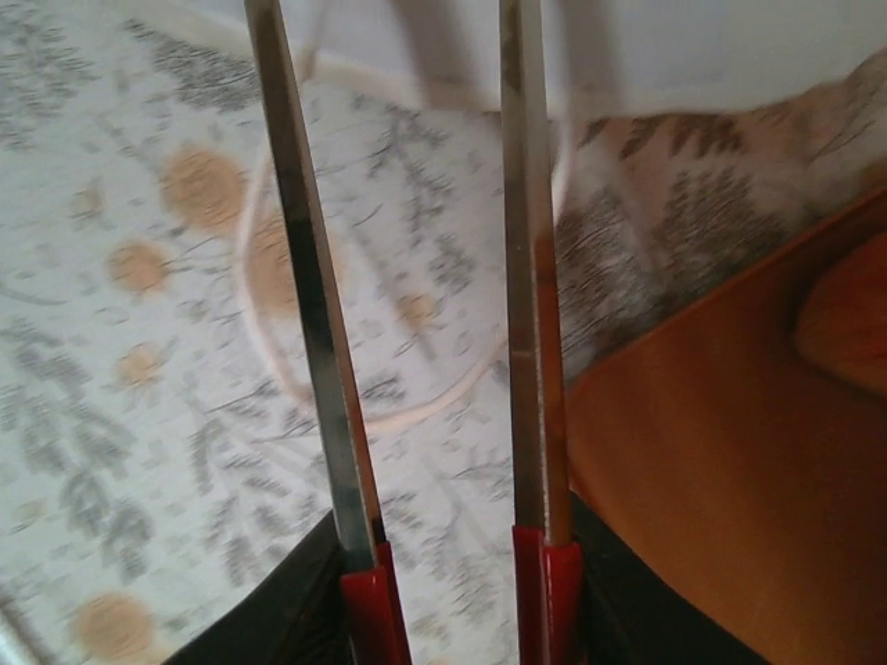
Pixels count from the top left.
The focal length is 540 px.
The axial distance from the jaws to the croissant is 11.5 centimeters.
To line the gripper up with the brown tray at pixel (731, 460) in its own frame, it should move 11.8 centimeters to the right and 7.7 centimeters down.
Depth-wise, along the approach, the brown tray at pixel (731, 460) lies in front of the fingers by 10.8 centimeters.
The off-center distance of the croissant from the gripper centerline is 15.0 centimeters to the right.
